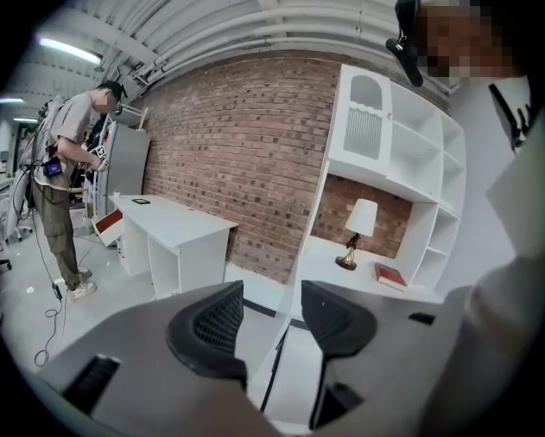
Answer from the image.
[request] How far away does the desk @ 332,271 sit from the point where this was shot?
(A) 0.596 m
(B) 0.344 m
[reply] A
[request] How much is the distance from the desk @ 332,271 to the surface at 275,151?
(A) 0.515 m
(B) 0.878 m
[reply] B
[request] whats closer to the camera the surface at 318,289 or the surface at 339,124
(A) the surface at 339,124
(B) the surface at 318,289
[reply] B
